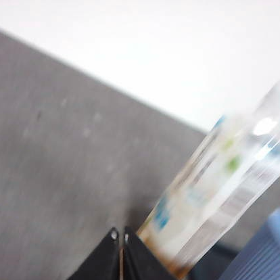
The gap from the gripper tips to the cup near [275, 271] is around 0.223 m.
